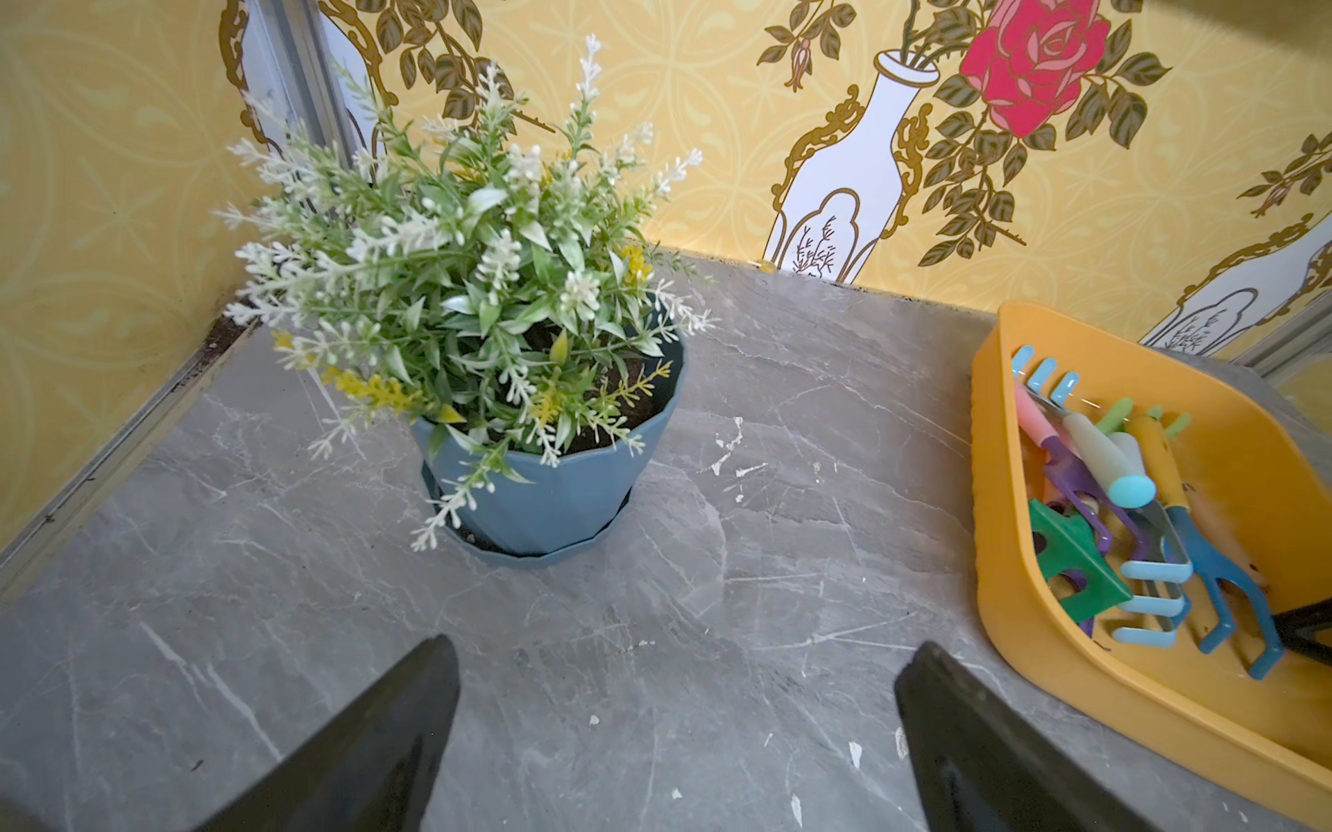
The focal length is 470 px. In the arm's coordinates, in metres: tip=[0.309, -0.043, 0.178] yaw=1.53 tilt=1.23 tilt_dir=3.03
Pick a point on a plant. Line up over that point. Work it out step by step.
Plant: pixel (451, 267)
Where the gripper would land: (596, 782)
Offset right in the picture ≈ -0.074 m
Offset up in the picture ≈ 0.104 m
Picture right, in the arm's axes = (cos(yaw), sin(yaw)) = (cos(1.53), sin(1.53)) = (0.041, 0.999)
Picture up, in the arm's axes = (-sin(yaw), cos(yaw)) = (-0.999, 0.041)
Move = offset right × picture right + offset up × picture up = -0.074 × (0.041, 0.999) + 0.104 × (-0.999, 0.041) = (-0.107, -0.070) m
Goal = tip + move = (0.309, -0.043) + (-0.107, -0.070) = (0.202, -0.113) m
Distance to move = √((-0.107)² + (-0.070)²) = 0.128 m
Lined up to begin with (within 0.02 m)? 0.128 ≥ 0.02, so no
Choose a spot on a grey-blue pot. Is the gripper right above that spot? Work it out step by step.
Grey-blue pot: pixel (552, 512)
Where the gripper would land: (596, 782)
Offset right in the picture ≈ -0.036 m
Offset up in the picture ≈ 0.083 m
Picture right, in the arm's axes = (cos(yaw), sin(yaw)) = (cos(1.53), sin(1.53)) = (0.041, 0.999)
Picture up, in the arm's axes = (-sin(yaw), cos(yaw)) = (-0.999, 0.041)
Move = offset right × picture right + offset up × picture up = -0.036 × (0.041, 0.999) + 0.083 × (-0.999, 0.041) = (-0.084, -0.033) m
Goal = tip + move = (0.309, -0.043) + (-0.084, -0.033) = (0.225, -0.076) m
Distance to move = √((-0.084)² + (-0.033)²) = 0.090 m
Lined up (within 0.02 m)? 0.090 ≥ 0.02, so no
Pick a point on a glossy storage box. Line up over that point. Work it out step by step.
Glossy storage box: pixel (1204, 738)
Where the gripper would land: (596, 782)
Offset right in the picture ≈ 0.312 m
Offset up in the picture ≈ 0.019 m
Picture right, in the arm's axes = (cos(yaw), sin(yaw)) = (cos(1.53), sin(1.53)) = (0.041, 0.999)
Picture up, in the arm's axes = (-sin(yaw), cos(yaw)) = (-0.999, 0.041)
Move = offset right × picture right + offset up × picture up = 0.312 × (0.041, 0.999) + 0.019 × (-0.999, 0.041) = (-0.006, 0.312) m
Goal = tip + move = (0.309, -0.043) + (-0.006, 0.312) = (0.303, 0.269) m
Distance to move = √((-0.006)² + 0.312²) = 0.312 m
Lined up to begin with (within 0.02 m)? 0.312 ≥ 0.02, so no
